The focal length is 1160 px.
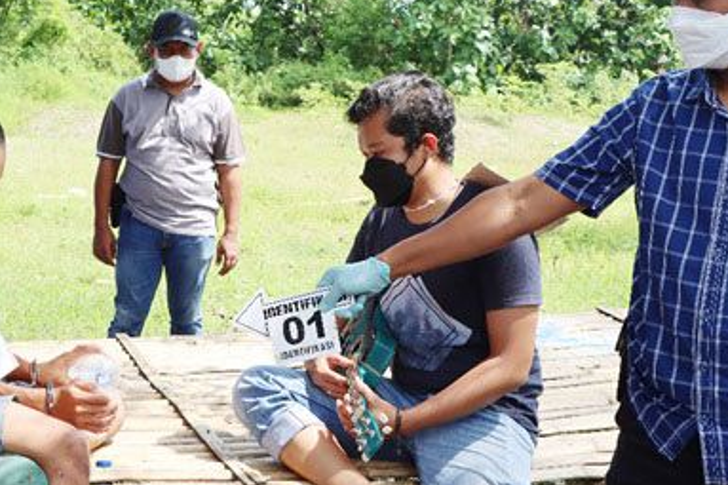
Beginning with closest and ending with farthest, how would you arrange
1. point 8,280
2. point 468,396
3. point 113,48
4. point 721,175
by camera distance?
point 721,175
point 468,396
point 8,280
point 113,48

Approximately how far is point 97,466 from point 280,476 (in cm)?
54

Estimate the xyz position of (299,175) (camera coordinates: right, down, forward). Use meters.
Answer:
(-0.69, -0.70, 12.36)

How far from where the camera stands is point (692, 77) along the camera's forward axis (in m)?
2.52

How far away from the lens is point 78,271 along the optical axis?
8334 millimetres

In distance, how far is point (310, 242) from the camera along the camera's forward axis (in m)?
9.52

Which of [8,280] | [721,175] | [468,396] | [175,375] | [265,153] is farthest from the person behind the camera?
[265,153]

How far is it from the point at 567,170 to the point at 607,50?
53.2 feet

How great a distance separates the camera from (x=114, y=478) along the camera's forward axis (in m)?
3.30

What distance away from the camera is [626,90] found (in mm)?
17535

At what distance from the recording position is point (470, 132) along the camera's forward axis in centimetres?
1471

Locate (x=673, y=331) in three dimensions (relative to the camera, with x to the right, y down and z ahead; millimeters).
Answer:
(652, 189, 2490)

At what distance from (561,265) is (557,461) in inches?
210

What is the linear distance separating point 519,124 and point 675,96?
13.1 meters

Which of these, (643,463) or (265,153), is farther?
(265,153)

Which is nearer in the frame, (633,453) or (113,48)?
(633,453)

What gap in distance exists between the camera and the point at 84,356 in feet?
11.8

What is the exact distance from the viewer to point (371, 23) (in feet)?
59.5

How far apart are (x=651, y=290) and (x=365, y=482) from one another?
1.16m

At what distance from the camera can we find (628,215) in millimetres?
11427

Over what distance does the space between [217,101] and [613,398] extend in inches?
94.5

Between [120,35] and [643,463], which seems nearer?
[643,463]

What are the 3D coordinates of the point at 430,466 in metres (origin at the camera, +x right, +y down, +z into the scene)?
(0.19, 0.64, 3.31)
